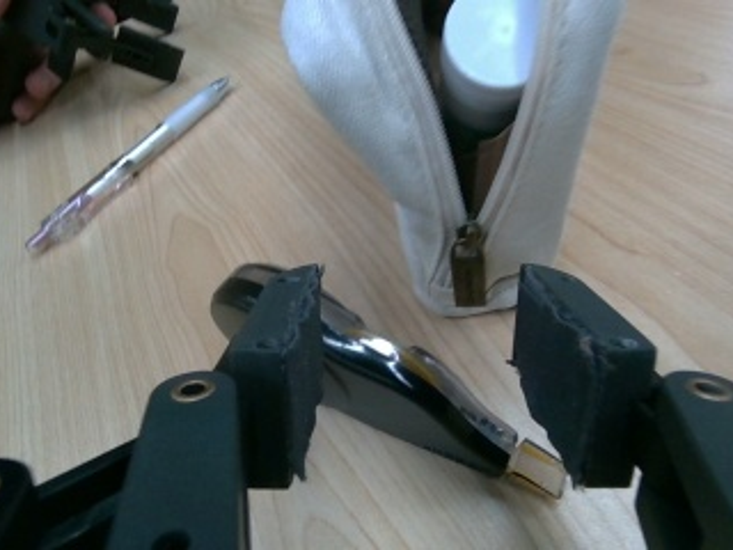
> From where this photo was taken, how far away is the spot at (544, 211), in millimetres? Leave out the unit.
127
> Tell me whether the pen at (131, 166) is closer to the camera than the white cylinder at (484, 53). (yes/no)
no
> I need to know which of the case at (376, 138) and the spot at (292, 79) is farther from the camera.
spot at (292, 79)
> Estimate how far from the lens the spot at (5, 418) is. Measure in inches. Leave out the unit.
7.2
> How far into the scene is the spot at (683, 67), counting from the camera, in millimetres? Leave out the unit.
216
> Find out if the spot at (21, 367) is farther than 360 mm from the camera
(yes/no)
no
